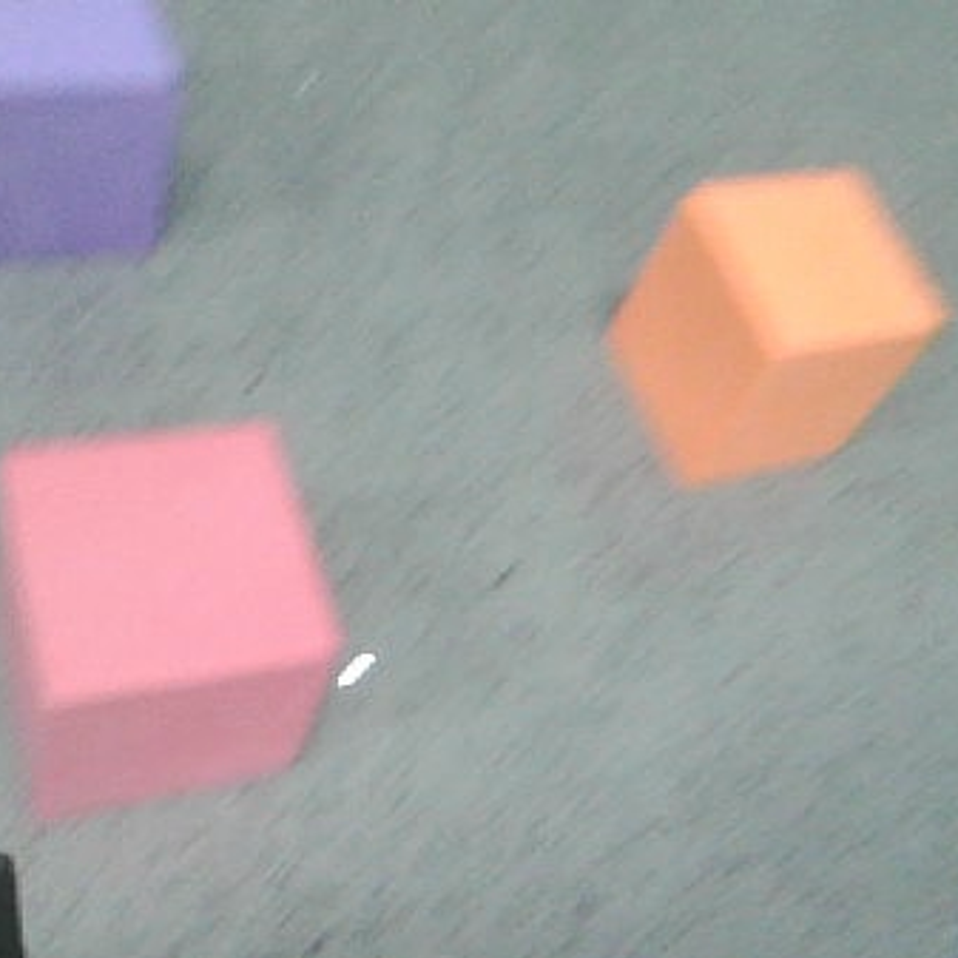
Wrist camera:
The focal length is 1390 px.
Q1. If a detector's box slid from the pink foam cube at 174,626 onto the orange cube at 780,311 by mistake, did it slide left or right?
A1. right

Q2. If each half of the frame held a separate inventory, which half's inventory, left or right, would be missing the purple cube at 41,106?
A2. right

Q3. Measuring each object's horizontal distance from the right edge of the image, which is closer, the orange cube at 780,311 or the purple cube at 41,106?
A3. the orange cube

